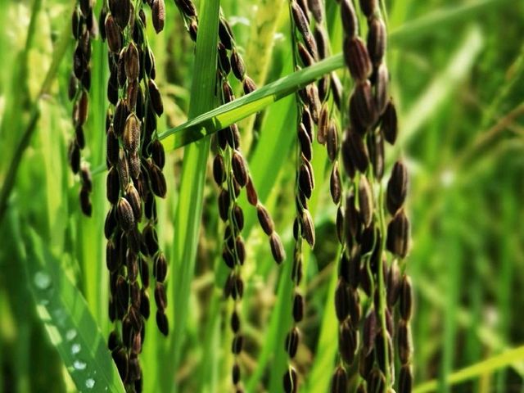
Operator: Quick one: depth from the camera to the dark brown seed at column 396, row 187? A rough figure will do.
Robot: roughly 19 cm
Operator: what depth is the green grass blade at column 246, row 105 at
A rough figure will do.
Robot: roughly 21 cm
